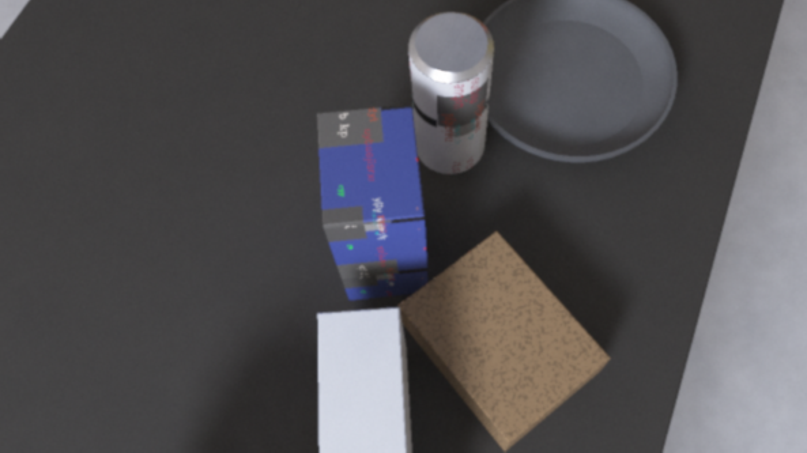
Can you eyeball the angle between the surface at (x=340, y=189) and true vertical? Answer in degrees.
About 90 degrees
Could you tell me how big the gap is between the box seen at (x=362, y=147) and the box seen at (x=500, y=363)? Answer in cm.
About 0.5 cm
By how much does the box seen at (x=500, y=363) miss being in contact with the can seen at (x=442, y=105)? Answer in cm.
About 6.6 cm
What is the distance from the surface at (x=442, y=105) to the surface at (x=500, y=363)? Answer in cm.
About 16.9 cm
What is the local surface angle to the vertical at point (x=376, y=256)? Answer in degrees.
About 0 degrees
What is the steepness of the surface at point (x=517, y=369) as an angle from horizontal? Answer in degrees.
About 0 degrees
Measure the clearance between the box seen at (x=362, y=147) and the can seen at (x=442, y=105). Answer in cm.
About 2.5 cm
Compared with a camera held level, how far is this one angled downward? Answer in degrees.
About 67 degrees
